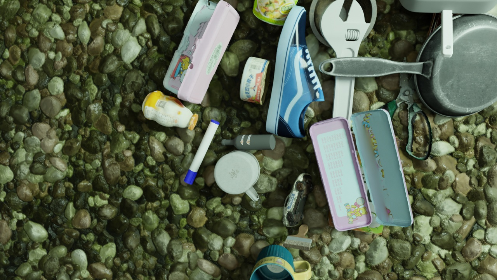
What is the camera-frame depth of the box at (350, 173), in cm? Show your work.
Opposite edges: (357, 112), (383, 225)
Real span across the view: about 20.7 cm
Apparent span = sqrt((383 - 357)^2 + (225 - 112)^2) = 116 px
Focal length: about 360 px
Distance from the camera = focal length * real span / apparent span = 360 * 20.7 / 116 = 64.2 cm
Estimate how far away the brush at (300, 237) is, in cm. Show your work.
Opposite edges: (282, 243), (311, 243)
Real span across the view: about 5.3 cm
Apparent span = 311 - 282 = 29 px
Distance from the camera = focal length * real span / apparent span = 360 * 5.3 / 29 = 65.8 cm
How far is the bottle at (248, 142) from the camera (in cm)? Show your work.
Opposite edges: (221, 142), (275, 141)
Real span across the view: about 11.0 cm
Apparent span = sqrt((275 - 221)^2 + (142 - 141)^2) = 54 px
Distance from the camera = focal length * real span / apparent span = 360 * 11.0 / 54 = 73.3 cm
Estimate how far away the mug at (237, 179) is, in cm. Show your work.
Opposite edges: (237, 150), (237, 194)
Real span across the view: about 8.8 cm
Apparent span = 194 - 150 = 44 px
Distance from the camera = focal length * real span / apparent span = 360 * 8.8 / 44 = 72.0 cm
